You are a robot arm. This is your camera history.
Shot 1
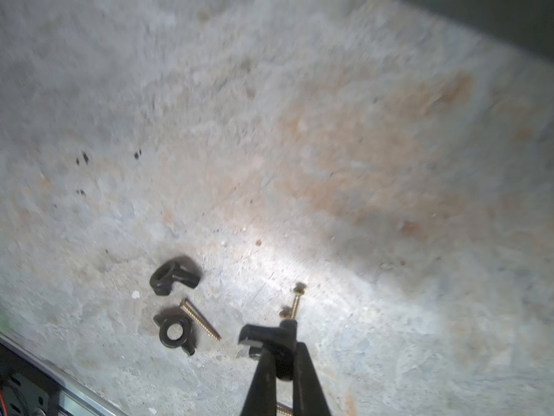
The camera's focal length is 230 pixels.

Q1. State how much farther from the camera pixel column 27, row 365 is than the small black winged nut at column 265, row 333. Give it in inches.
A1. 6.2 inches

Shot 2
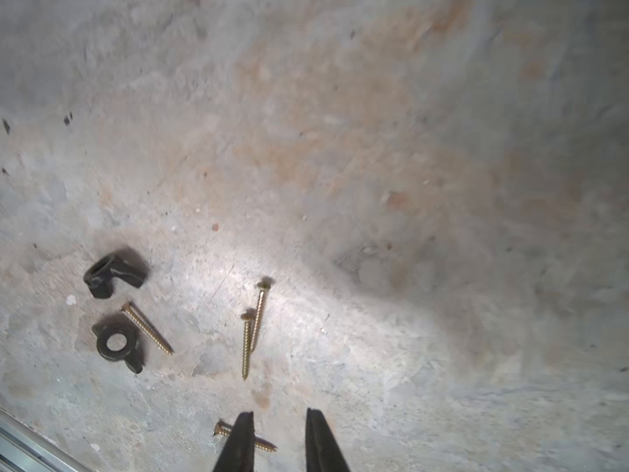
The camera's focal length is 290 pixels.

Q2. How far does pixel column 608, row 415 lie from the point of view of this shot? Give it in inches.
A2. 5.3 inches

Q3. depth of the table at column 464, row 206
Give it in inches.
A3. 5.1 inches

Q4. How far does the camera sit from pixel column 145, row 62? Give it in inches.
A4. 5.5 inches

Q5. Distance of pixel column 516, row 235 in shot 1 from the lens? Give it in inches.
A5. 4.3 inches

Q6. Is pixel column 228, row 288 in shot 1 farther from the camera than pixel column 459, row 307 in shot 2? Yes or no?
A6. yes

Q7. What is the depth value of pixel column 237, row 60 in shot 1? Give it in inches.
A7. 5.4 inches

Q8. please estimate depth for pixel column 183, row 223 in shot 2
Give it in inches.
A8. 6.0 inches

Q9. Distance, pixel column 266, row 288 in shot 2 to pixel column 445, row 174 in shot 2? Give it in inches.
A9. 3.7 inches

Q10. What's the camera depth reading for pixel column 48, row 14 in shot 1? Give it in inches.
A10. 6.6 inches

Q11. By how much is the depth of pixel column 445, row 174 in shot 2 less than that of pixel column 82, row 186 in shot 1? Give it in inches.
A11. 2.2 inches

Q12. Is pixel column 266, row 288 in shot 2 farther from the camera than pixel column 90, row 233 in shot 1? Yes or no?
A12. no

